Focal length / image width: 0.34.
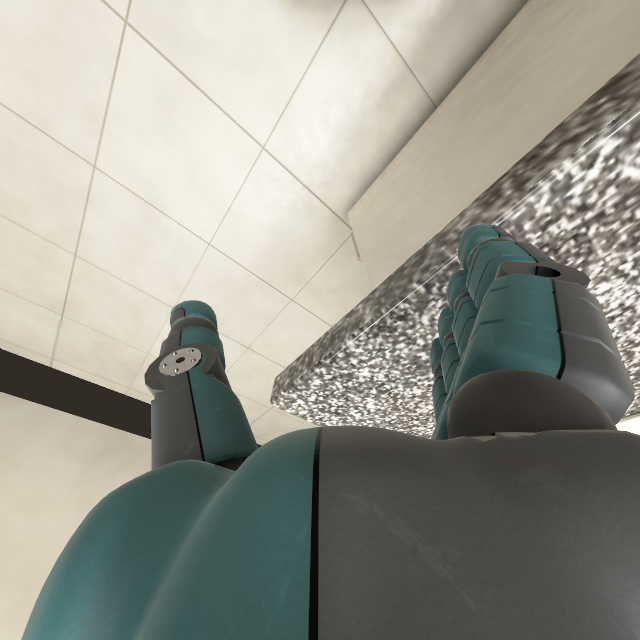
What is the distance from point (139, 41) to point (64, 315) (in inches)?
52.16

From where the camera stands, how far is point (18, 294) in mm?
1237

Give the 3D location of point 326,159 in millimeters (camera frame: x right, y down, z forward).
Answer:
(23, -578, 866)

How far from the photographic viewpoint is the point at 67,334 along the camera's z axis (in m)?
1.400

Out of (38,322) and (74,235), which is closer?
(74,235)

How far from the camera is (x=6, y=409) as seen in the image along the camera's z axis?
5.635 feet

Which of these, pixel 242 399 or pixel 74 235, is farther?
pixel 242 399

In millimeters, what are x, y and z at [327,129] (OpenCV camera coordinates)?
(25, -645, 814)

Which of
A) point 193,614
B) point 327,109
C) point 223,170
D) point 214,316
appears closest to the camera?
point 193,614

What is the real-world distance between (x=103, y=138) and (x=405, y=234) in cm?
109.3

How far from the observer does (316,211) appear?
3.191ft

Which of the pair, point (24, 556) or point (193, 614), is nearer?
point (193, 614)

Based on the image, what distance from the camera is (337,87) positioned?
2.466 feet

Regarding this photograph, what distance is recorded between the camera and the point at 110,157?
872 millimetres

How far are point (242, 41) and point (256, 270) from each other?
725 millimetres

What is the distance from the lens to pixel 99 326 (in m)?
1.359

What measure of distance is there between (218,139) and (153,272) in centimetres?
67.4

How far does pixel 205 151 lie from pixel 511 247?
1.064 metres

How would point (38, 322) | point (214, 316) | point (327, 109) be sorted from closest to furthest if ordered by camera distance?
1. point (214, 316)
2. point (327, 109)
3. point (38, 322)

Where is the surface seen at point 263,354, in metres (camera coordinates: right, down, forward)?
(-0.346, 0.212, 1.475)

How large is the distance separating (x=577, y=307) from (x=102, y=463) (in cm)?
274.8

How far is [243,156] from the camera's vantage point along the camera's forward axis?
864 millimetres

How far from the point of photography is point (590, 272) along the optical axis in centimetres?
20.3
